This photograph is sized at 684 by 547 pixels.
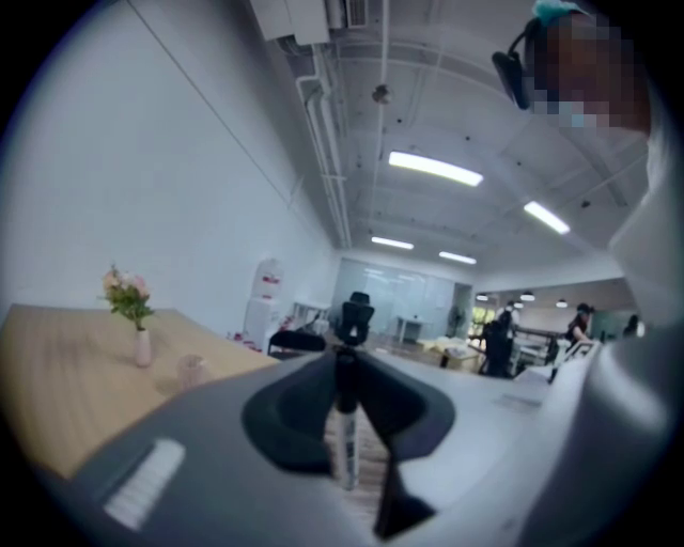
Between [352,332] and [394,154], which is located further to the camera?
[352,332]

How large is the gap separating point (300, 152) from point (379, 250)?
3900mm

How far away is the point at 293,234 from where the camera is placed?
7.810 feet

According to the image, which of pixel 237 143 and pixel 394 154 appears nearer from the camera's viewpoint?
pixel 237 143

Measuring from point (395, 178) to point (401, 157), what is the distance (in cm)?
166.4

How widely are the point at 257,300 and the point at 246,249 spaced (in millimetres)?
553

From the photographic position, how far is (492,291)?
157.75 inches

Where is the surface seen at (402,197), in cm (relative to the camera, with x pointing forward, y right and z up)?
(353.0, 146.9, 189.9)

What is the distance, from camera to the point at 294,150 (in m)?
1.772

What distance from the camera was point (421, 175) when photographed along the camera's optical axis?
2677 millimetres

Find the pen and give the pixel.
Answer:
[345,428]

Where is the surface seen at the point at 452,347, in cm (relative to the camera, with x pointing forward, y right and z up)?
(144.4, 118.9, -77.2)

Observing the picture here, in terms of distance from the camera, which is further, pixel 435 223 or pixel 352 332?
pixel 435 223

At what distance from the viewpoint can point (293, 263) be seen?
2583mm

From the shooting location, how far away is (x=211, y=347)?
571 mm

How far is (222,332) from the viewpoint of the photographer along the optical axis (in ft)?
4.167

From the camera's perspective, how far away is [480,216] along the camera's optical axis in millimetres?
3158

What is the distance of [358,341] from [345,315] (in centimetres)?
45.5
